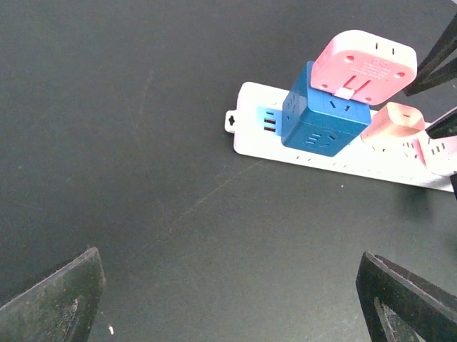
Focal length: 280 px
> Is the plug at (362,67) inside 0.1 m of the manipulator's finger tips? (Y/N)
N
> Should the TCP slide left or right to align with the blue outlet at (321,122)?
right
> would 0.07 m of forward travel leave the gripper short of the blue outlet at (321,122)
(Y/N)
Y
